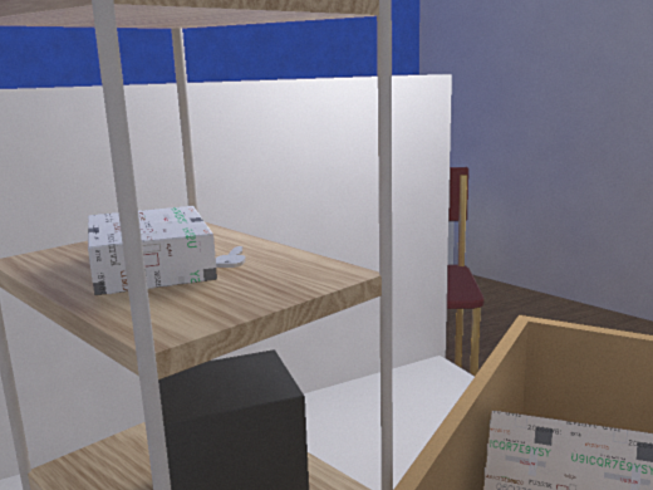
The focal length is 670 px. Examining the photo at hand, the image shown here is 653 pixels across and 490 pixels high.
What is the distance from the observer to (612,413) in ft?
2.208

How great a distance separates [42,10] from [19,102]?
478 mm

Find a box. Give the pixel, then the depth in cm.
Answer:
(165, 249), 41.6 cm

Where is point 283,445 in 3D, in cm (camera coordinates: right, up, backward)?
(-2.9, -13.5, -45.2)

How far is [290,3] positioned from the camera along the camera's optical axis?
1.127ft

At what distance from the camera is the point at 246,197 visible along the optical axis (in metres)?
0.903

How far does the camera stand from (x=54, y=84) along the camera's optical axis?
8.513ft

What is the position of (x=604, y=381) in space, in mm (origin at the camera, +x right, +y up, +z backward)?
(286, -140, -668)

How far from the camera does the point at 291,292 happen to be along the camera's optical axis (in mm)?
405

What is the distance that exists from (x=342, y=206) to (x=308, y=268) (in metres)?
0.529

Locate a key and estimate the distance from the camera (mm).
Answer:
(231, 259), 464 mm

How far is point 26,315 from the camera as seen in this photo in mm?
812

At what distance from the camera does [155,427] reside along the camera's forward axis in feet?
1.084

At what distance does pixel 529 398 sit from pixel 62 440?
579 millimetres

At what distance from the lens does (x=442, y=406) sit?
962mm
